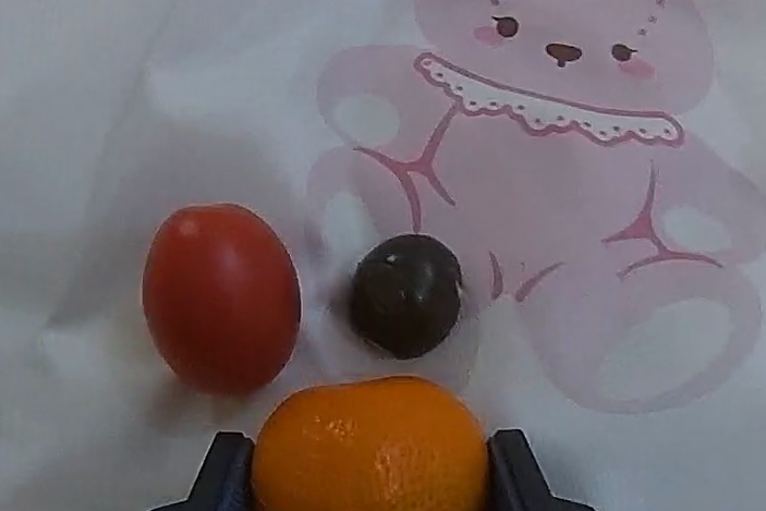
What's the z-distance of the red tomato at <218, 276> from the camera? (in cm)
It's roughly 12.5cm from the lens.

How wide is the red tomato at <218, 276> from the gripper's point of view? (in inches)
Best guess: 1.2in.

